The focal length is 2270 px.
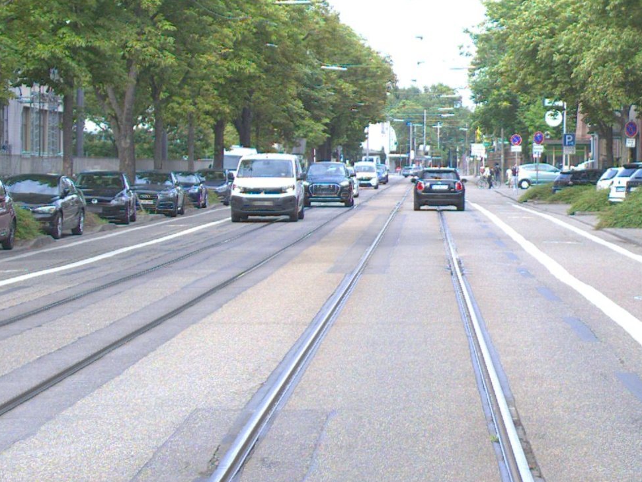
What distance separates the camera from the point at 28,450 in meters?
12.0

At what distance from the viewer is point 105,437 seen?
41.2ft

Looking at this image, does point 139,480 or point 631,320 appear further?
point 631,320

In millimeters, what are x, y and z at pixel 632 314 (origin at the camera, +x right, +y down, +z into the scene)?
(3228, 752, 23385)

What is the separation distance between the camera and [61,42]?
5445 centimetres

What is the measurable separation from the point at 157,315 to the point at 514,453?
1109 centimetres

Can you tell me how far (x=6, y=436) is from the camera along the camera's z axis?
1268cm

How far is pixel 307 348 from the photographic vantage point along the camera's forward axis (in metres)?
18.6

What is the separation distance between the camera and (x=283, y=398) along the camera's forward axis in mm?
14633

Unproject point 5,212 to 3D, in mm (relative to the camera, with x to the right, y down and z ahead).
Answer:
(-5785, -516, 41848)

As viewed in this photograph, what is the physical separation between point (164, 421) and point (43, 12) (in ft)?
119

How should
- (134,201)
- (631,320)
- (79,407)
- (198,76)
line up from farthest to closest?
(198,76) > (134,201) > (631,320) > (79,407)

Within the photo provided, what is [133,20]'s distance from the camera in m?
56.8

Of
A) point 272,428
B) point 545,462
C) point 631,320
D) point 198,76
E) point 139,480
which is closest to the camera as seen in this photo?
point 139,480

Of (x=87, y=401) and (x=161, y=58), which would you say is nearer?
(x=87, y=401)

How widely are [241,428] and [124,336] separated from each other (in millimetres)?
7055

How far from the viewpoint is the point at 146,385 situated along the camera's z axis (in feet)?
50.7

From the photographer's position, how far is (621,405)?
14411 mm

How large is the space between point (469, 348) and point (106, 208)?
128ft

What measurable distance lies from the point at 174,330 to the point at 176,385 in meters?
5.35

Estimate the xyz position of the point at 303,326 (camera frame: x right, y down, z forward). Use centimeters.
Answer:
(-16, 78, 2093)

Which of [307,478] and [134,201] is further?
[134,201]

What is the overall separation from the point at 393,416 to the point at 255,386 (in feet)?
6.51
